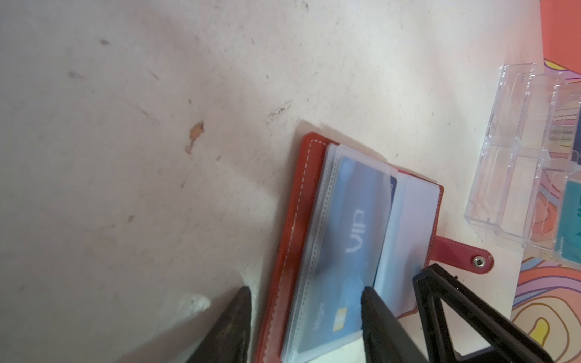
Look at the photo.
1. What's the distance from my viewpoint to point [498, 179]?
about 25.6 cm
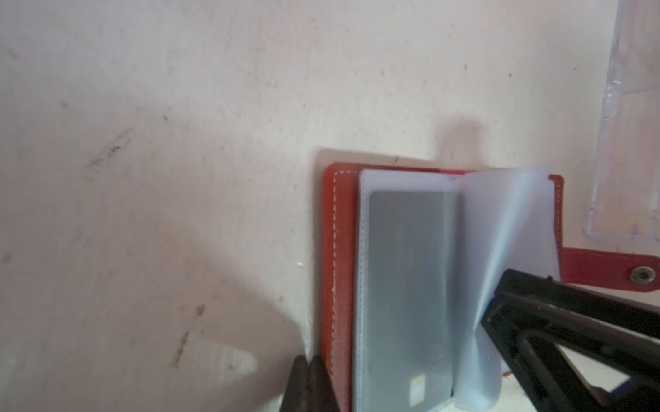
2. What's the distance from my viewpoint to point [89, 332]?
about 6.5 cm
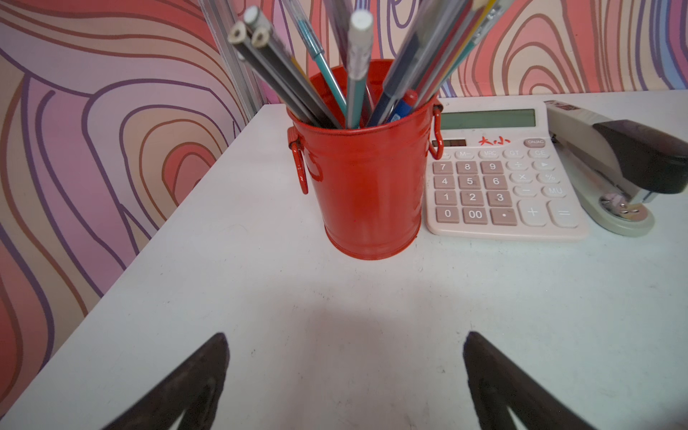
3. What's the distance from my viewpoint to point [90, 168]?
about 24.6 cm
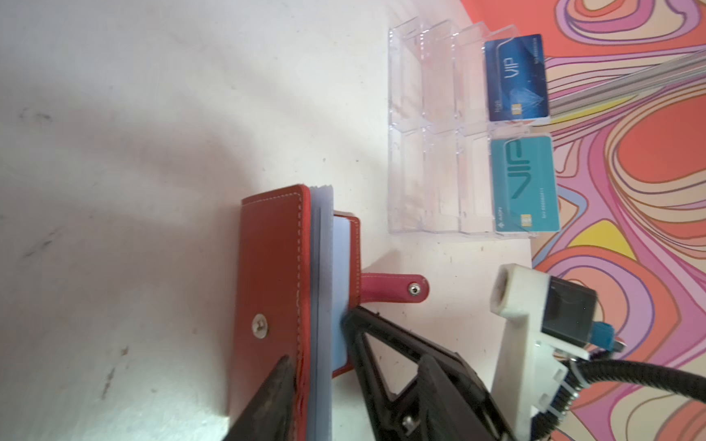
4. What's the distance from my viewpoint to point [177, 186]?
about 13.0 cm
